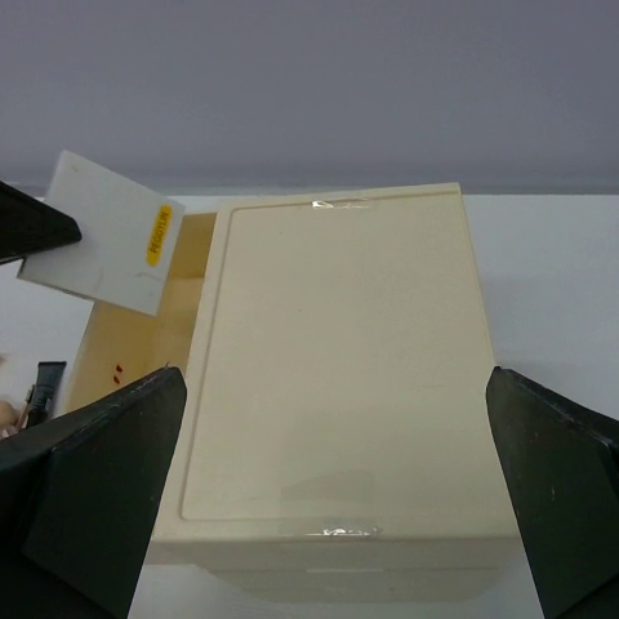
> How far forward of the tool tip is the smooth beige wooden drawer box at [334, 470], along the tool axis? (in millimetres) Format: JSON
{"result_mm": 18}
